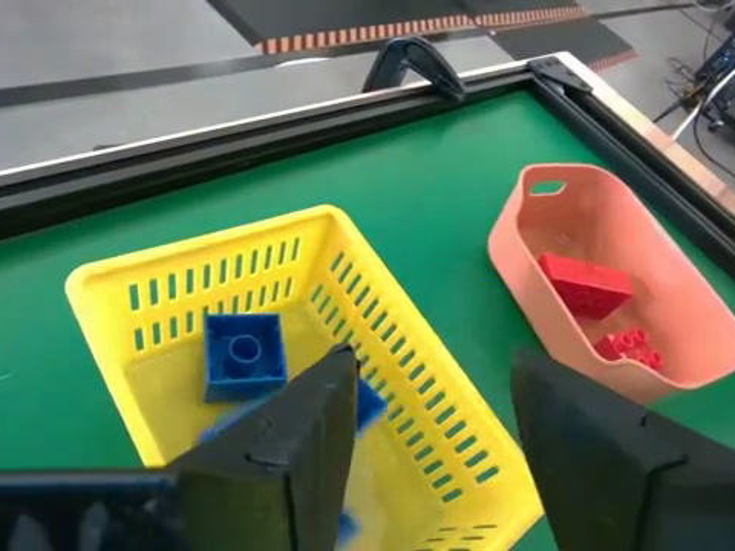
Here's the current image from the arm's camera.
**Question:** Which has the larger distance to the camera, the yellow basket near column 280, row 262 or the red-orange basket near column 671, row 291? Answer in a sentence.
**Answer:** From the camera's viewpoint, the farther of the yellow basket near column 280, row 262 and the red-orange basket near column 671, row 291 is the red-orange basket.

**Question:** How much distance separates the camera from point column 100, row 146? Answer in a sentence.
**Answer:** Looking through the camera, point column 100, row 146 is about 145.3 centimetres away.

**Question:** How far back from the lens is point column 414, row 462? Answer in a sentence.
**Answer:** From the lens, point column 414, row 462 is about 22.1 centimetres away.

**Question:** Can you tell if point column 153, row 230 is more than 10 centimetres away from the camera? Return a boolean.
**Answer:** true

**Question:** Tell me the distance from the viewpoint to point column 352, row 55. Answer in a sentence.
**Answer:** In this image, the depth of point column 352, row 55 is roughly 214.9 centimetres.

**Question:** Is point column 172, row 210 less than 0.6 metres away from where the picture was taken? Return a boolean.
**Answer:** true

